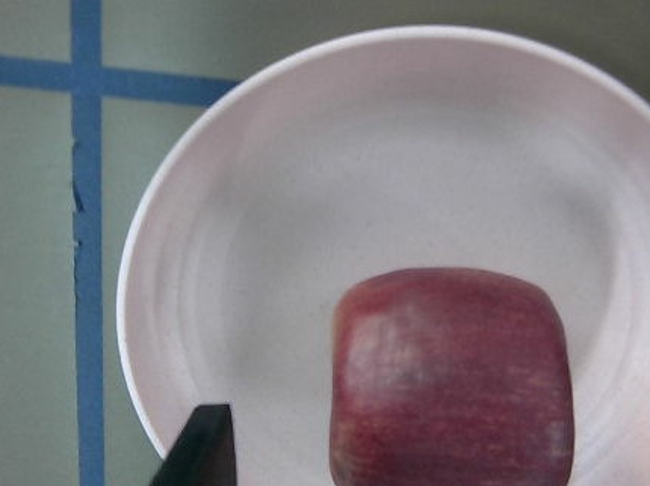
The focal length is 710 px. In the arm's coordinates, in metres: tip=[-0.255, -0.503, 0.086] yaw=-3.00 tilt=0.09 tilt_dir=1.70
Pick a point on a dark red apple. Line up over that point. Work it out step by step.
Dark red apple: at (452, 435)
Going straight down, the gripper lands at: (441, 389)
Gap right in the picture ≈ 0.003 m
Gap up in the picture ≈ -0.010 m
Picture right, in the arm's axes = (cos(yaw), sin(yaw)) = (cos(-3.00), sin(-3.00)) = (-0.990, -0.141)
Picture up, in the arm's axes = (-sin(yaw), cos(yaw)) = (0.141, -0.990)
Move = gap right × picture right + gap up × picture up = 0.003 × (-0.990, -0.141) + (-0.010) × (0.141, -0.990) = (-0.004, 0.009) m
Target = tip + move = (-0.255, -0.503) + (-0.004, 0.009) = (-0.259, -0.494) m
Distance to move = √((-0.004)² + 0.009²) = 0.010 m
Lined up before the move (within 0.02 m)? 0.010 < 0.02, so yes
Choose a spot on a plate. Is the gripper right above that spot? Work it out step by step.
Plate: at (386, 150)
Going straight down, the gripper lands at: (441, 389)
Gap right in the picture ≈ -0.014 m
Gap up in the picture ≈ 0.049 m
Picture right, in the arm's axes = (cos(yaw), sin(yaw)) = (cos(-3.00), sin(-3.00)) = (-0.990, -0.141)
Picture up, in the arm's axes = (-sin(yaw), cos(yaw)) = (0.141, -0.990)
Move = gap right × picture right + gap up × picture up = -0.014 × (-0.990, -0.141) + 0.049 × (0.141, -0.990) = (0.021, -0.047) m
Target = tip + move = (-0.255, -0.503) + (0.021, -0.047) = (-0.234, -0.550) m
Distance to move = √(0.021² + (-0.047)²) = 0.051 m
Lined up (within 0.02 m)? 0.051 ≥ 0.02, so no
